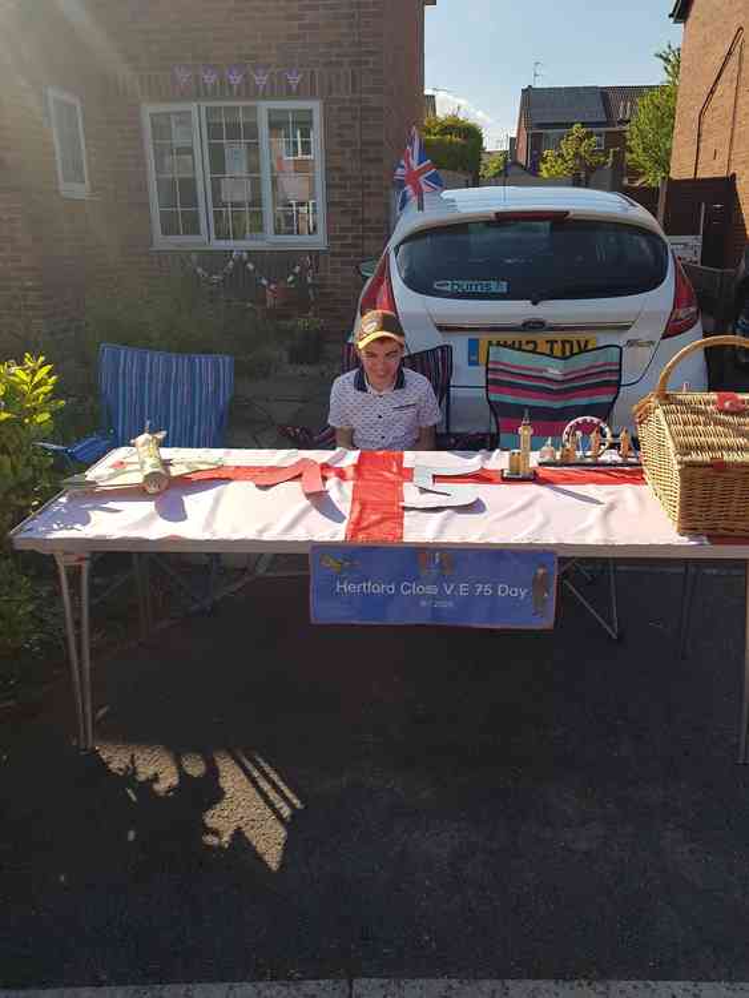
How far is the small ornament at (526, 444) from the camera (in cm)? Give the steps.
Endpoints: (525, 413), (525, 476)
Real size ≈ 25.0 cm
Apparent size = 476 - 413 = 63 px
Focal length ≈ 850 px
Distance = focal length · real size / apparent size = 850 · 25.0 / 63 = 337.3 cm
